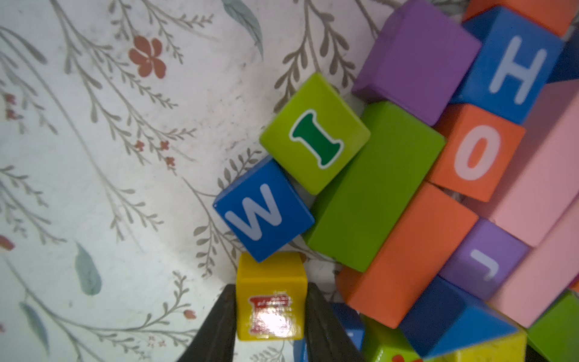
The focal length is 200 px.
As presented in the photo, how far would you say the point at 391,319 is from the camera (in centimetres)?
9.3

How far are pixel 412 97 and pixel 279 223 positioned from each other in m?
0.065

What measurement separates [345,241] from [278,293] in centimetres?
3.4

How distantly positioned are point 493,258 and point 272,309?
10.0 cm

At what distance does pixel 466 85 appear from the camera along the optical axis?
0.072 m

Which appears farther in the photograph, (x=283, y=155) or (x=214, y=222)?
(x=214, y=222)

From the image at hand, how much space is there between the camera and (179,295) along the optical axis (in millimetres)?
100

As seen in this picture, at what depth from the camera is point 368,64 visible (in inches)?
3.06

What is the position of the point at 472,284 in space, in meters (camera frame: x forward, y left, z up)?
(0.092, -0.090, -0.044)

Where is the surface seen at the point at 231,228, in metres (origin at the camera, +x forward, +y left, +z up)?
(0.079, 0.017, -0.018)

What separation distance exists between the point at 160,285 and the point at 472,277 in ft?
0.474

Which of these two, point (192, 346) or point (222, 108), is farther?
point (222, 108)

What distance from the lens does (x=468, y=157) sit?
78 mm

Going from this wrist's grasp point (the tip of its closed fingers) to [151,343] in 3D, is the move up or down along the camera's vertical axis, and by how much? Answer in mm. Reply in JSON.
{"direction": "down", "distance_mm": 29}

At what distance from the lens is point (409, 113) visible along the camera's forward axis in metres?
0.074

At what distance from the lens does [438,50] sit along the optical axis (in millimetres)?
69

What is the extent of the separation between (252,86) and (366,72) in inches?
1.72

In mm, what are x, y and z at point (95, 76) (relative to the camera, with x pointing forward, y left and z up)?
(77, 69, 37)

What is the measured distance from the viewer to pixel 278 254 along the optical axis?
96 millimetres

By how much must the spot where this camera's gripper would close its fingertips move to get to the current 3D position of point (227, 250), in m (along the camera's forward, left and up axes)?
(0.000, 0.023, 0.019)

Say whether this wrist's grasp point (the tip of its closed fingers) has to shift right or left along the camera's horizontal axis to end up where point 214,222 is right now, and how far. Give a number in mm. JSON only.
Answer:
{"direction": "left", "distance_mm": 28}

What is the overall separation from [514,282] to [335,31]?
133 mm

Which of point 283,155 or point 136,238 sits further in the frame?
point 136,238

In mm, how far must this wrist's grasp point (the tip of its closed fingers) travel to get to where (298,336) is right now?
18

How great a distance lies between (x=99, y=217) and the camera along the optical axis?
8.9 centimetres
